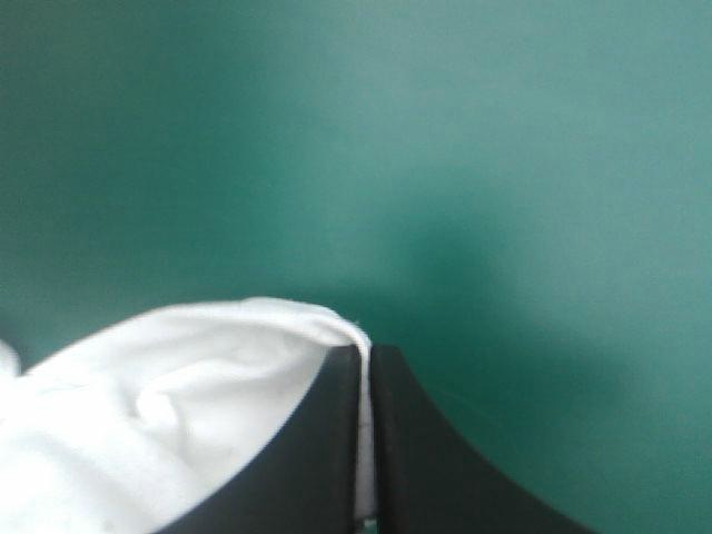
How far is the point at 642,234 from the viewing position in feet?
0.475

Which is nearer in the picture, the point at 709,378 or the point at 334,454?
the point at 334,454

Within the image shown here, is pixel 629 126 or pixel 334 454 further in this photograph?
pixel 629 126

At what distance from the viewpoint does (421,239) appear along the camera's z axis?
155 mm

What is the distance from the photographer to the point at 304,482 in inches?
2.76

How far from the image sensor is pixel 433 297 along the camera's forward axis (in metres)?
0.155

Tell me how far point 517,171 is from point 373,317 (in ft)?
0.187

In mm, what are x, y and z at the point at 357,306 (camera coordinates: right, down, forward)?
(1, 19, 158)

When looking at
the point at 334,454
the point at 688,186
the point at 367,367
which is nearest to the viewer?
the point at 334,454

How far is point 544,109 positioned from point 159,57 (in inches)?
4.35

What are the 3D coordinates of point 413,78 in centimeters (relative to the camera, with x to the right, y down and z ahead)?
(1.6, -4.5, 15.1)

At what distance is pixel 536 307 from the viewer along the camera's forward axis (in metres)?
0.151

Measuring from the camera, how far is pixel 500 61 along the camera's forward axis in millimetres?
147

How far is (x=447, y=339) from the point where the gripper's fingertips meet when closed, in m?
0.041

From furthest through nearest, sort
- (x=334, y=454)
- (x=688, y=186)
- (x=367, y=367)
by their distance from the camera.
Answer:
(x=688, y=186)
(x=367, y=367)
(x=334, y=454)

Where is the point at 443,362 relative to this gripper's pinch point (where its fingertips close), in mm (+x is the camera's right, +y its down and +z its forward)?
(24, 2, 33)

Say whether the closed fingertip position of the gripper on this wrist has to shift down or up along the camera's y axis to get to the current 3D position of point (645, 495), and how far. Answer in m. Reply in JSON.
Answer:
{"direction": "down", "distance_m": 0.036}

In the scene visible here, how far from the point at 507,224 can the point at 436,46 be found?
0.170 feet

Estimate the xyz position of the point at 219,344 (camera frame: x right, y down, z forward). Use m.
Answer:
(-0.038, 0.029, 0.155)

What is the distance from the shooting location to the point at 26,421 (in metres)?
0.164

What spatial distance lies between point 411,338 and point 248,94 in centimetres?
8.5

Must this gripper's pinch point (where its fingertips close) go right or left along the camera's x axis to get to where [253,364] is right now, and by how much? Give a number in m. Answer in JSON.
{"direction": "left", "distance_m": 0.030}

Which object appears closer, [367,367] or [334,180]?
[367,367]

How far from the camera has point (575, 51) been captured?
0.143 metres

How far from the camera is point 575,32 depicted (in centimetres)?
14.3

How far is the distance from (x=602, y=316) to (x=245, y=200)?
10.5 cm

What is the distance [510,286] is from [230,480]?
101 mm
